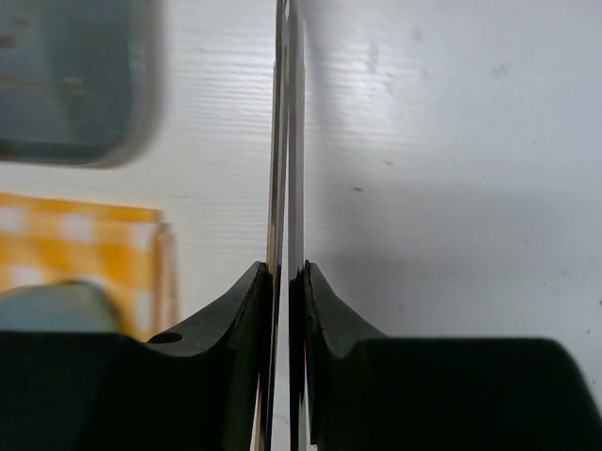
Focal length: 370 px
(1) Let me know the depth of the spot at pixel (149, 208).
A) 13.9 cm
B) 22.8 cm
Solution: B
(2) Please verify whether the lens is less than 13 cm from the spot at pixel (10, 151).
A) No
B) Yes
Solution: A
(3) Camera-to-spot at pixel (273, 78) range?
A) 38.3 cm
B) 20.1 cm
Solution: B
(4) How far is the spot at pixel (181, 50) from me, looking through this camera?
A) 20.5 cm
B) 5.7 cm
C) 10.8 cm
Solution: A
